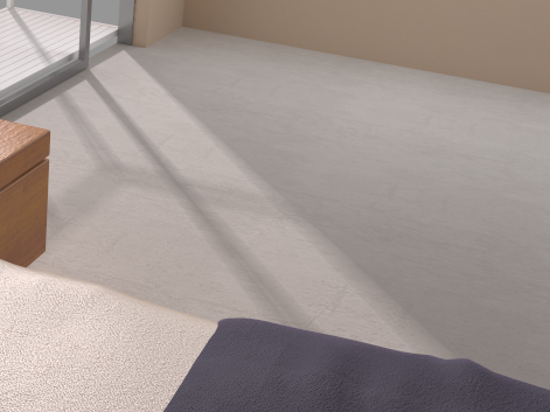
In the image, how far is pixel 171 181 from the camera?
4.08 m

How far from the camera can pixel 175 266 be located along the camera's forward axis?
343 centimetres

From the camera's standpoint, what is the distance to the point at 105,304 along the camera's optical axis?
80.4 inches

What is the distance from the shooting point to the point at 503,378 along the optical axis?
194cm

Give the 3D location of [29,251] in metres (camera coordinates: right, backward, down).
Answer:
(-0.70, -2.92, 0.13)

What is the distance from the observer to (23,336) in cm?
190

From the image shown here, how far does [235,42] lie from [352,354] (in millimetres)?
4332

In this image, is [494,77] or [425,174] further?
[494,77]

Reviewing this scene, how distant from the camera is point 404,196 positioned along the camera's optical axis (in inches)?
167

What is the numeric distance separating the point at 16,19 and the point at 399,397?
176 inches

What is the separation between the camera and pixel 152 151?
4.35 meters

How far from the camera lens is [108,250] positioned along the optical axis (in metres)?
3.48

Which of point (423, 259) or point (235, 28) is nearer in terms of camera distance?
point (423, 259)

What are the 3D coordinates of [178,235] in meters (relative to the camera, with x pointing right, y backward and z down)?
(-0.34, -3.65, 0.10)

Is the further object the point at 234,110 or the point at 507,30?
the point at 507,30

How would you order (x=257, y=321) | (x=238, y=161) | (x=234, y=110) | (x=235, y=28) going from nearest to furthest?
(x=257, y=321)
(x=238, y=161)
(x=234, y=110)
(x=235, y=28)

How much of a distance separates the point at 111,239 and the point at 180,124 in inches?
49.0

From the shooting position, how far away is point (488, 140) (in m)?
4.98

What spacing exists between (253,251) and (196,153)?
90 cm

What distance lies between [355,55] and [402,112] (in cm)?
94

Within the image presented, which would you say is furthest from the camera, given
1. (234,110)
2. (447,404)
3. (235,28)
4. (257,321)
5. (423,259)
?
(235,28)

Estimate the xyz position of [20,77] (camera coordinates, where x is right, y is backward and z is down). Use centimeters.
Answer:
(-120, -479, -61)

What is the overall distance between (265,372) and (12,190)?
1.16 metres
